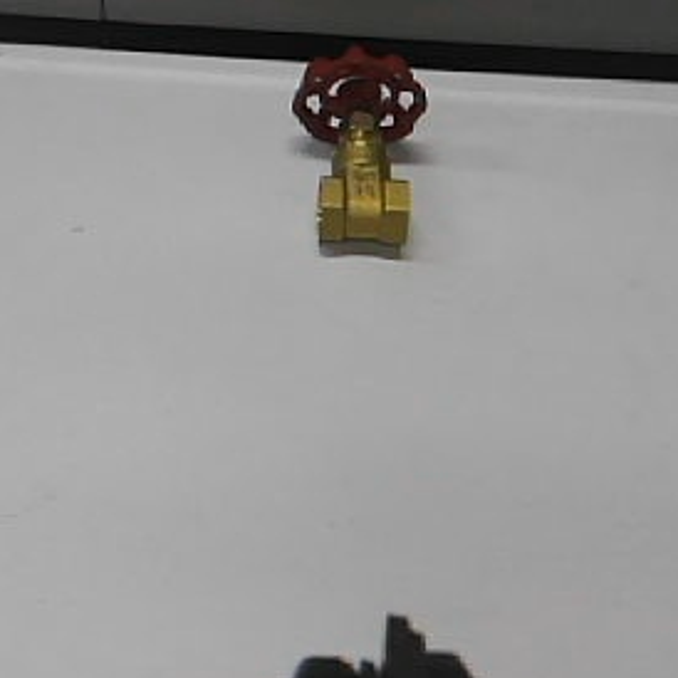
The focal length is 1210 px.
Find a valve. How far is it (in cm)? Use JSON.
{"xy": [360, 102], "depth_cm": 48.0}
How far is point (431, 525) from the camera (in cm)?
38.8
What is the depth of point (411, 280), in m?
0.459
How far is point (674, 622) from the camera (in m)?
0.374
